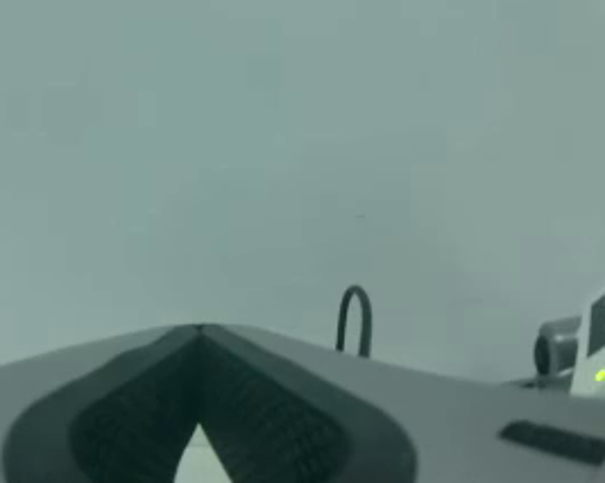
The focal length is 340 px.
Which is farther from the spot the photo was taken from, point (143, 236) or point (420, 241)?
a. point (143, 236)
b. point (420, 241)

b.

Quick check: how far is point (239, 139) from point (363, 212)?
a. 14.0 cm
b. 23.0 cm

a.

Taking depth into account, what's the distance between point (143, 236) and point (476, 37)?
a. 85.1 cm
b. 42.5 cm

b.

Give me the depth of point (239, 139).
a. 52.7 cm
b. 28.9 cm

b.

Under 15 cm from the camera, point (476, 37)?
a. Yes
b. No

b.

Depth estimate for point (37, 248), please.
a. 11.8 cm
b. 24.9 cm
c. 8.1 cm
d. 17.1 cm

b.

